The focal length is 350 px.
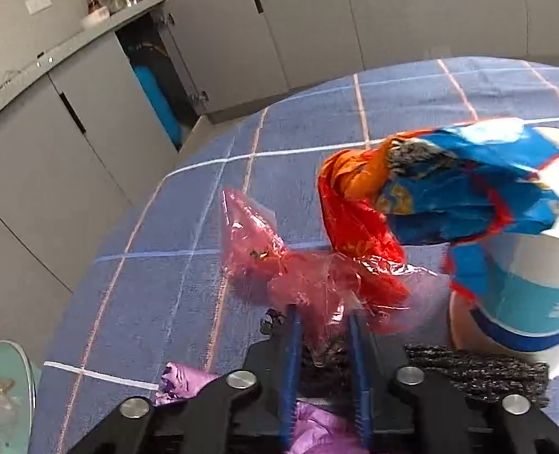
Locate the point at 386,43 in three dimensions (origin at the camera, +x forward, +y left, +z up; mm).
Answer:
(1377, -465, 836)

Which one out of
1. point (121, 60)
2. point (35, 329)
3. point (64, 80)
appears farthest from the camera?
point (121, 60)

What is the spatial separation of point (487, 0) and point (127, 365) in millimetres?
1737

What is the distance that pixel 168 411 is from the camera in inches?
2.84

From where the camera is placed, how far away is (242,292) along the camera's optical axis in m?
0.193

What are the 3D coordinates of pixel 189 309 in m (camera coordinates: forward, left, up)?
(0.195, 0.053, -0.047)

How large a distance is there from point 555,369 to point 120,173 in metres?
1.201

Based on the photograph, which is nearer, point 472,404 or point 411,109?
point 472,404

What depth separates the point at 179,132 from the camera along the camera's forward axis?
1.616m

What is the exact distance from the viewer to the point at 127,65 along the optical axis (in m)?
1.114

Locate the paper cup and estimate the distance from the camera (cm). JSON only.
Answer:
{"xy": [544, 284], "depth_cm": 7.2}

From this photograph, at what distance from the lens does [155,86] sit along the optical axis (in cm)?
145.6

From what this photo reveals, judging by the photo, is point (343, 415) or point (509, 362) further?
point (343, 415)

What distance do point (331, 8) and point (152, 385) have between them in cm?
155.6

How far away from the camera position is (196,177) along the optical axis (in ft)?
0.926

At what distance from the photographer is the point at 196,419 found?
6.5cm

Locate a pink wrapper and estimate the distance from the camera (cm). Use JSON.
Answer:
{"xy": [301, 273], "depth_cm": 13.7}

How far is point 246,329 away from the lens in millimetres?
176

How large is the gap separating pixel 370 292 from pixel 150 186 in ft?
4.055
